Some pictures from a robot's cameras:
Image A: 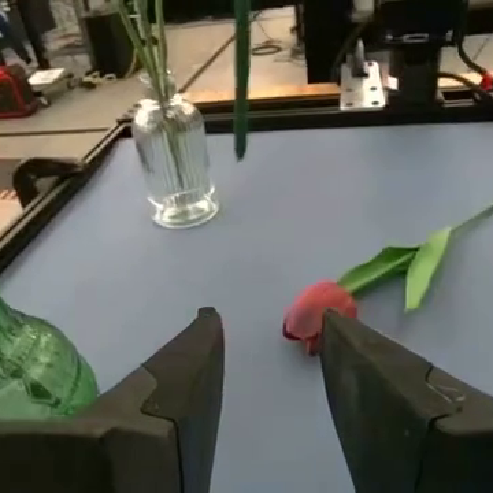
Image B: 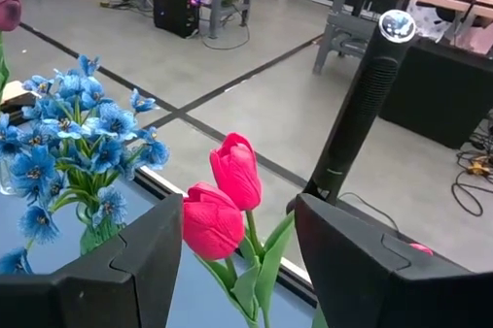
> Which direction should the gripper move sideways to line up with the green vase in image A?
left
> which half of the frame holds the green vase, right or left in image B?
left
